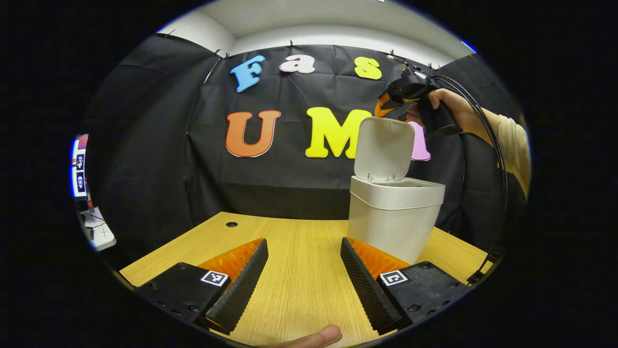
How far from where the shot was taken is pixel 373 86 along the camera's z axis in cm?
76.7

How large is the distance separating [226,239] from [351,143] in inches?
29.60

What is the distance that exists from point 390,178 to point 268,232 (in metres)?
0.486

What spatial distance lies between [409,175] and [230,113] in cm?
111.4

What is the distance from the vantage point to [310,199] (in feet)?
2.445

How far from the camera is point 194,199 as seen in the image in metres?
0.718

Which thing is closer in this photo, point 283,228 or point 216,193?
point 283,228

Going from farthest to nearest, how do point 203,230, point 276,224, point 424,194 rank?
point 276,224 > point 203,230 > point 424,194

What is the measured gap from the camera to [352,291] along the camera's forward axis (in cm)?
25.1

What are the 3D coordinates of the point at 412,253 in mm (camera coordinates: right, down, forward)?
(251, 207, 261)

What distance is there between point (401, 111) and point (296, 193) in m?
0.871

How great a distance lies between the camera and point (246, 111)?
2.441 feet

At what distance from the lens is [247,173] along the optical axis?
0.744m

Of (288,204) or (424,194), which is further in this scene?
(288,204)

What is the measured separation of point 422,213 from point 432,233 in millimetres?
455

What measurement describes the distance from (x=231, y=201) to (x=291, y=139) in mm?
490

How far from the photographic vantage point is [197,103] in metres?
0.658

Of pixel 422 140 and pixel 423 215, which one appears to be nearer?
pixel 423 215

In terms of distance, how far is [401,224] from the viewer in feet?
0.806

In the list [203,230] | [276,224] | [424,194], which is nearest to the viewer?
[424,194]

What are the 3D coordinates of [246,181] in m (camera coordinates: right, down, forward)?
(-0.307, 0.023, 0.743)

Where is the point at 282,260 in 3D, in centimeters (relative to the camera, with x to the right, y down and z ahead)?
(-7.2, 26.7, 37.8)

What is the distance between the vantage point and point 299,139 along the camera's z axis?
757mm
